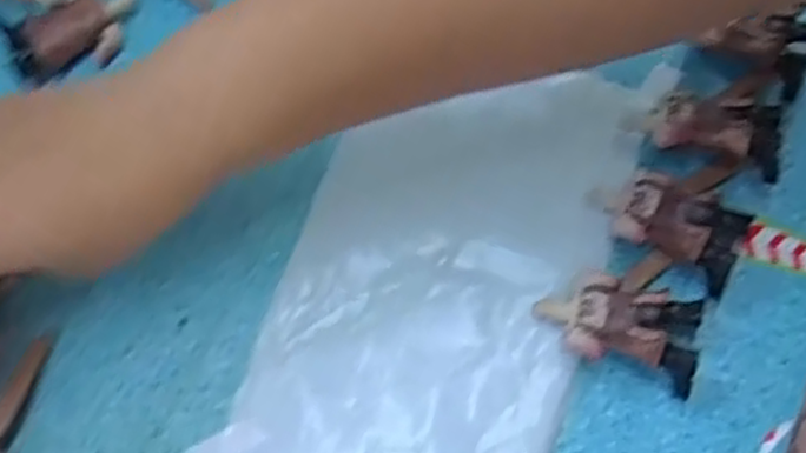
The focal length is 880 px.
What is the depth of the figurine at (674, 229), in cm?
34.2
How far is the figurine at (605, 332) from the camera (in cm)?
32.9
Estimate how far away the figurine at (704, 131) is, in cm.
35.1
